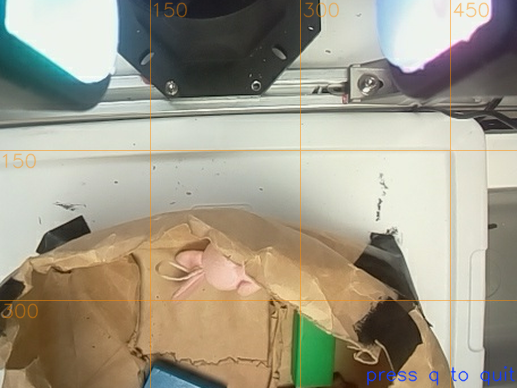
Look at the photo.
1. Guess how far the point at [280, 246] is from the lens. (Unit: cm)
Roughly 17.3 cm.
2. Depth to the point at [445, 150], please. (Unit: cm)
Approximately 28.8 cm.
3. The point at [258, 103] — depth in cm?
The depth is 28.5 cm.
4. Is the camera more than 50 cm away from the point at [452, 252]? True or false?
False.
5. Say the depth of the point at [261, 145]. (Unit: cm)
It's roughly 28.6 cm from the lens.
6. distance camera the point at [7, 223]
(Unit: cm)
Roughly 28.8 cm.
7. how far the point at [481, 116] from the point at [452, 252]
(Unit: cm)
~11.3 cm
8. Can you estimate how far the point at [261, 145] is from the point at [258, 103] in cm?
Best guess: 3.2 cm.
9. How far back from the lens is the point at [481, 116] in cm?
Approximately 29.5 cm.
